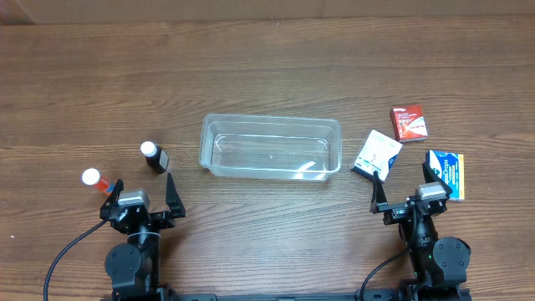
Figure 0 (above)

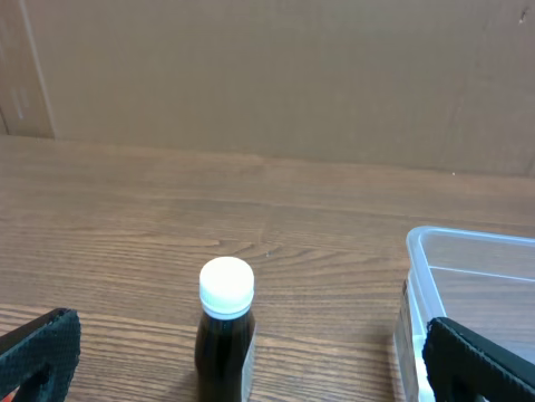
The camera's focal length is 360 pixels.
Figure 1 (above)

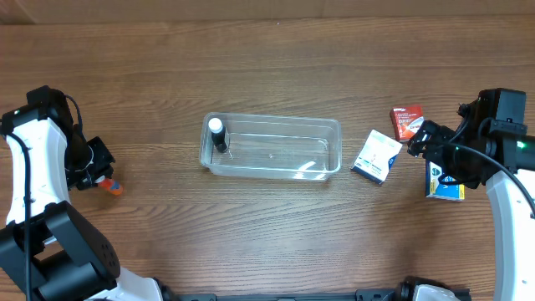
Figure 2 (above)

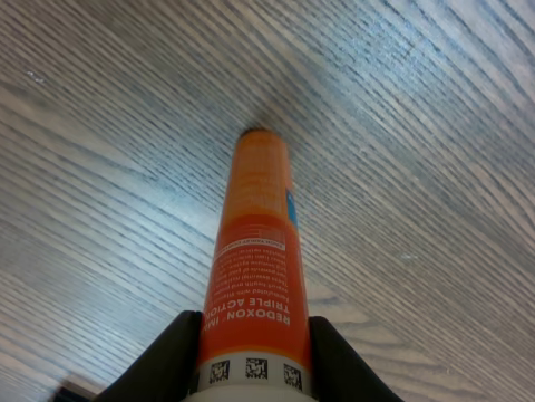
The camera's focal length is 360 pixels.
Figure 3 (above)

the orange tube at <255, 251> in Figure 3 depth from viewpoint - 10 cm
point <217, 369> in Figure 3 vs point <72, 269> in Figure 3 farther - Point <72, 269> in Figure 3
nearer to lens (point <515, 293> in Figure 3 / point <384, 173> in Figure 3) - Point <384, 173> in Figure 3
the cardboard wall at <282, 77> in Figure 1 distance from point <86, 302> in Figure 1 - 40 cm
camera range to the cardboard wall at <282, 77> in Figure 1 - 55 cm
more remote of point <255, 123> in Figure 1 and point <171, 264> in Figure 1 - Point <255, 123> in Figure 1
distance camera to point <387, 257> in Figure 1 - 40 cm
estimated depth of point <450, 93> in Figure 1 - 54 cm
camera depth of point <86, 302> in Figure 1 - 31 cm
